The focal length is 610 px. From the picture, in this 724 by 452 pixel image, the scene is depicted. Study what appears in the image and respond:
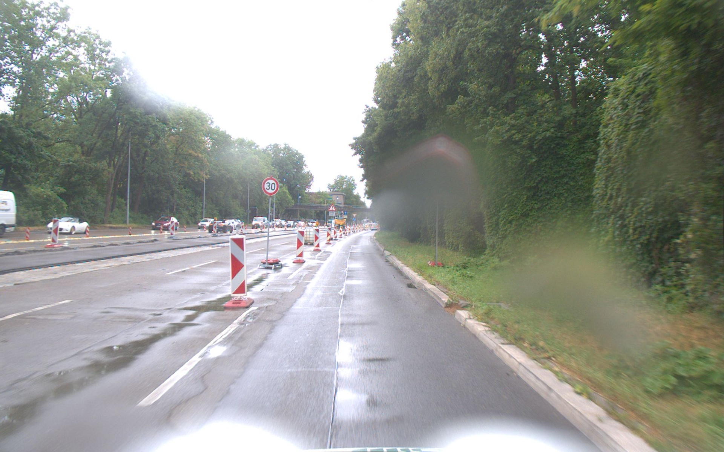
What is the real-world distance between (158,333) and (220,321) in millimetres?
1127

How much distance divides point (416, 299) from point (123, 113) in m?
51.2

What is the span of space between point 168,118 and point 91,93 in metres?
7.09

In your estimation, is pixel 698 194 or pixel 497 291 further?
pixel 497 291

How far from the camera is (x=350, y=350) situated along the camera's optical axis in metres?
7.37

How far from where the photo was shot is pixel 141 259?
23771 millimetres

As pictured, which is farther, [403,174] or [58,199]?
[58,199]

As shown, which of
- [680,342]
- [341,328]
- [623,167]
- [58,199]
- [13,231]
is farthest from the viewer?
[58,199]

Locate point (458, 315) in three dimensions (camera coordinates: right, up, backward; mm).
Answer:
(1544, -1503, -10346)

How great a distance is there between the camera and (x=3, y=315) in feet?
31.3

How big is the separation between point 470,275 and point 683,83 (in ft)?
28.8

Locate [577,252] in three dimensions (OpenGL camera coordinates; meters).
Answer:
(6.65, -0.92, -19.34)

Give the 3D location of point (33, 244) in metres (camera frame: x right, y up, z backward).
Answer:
(-14.95, -0.96, -27.24)

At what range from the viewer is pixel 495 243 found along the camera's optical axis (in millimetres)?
21368

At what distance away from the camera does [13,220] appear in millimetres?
35696

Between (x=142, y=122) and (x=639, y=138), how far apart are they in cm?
5194

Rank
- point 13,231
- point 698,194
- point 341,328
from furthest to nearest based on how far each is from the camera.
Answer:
1. point 13,231
2. point 341,328
3. point 698,194

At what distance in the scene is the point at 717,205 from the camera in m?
8.37

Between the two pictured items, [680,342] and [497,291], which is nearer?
[680,342]

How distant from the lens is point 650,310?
9055 mm

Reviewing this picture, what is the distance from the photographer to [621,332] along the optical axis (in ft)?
23.4

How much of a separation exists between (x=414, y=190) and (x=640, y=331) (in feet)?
104

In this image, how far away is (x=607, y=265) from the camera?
40.8ft
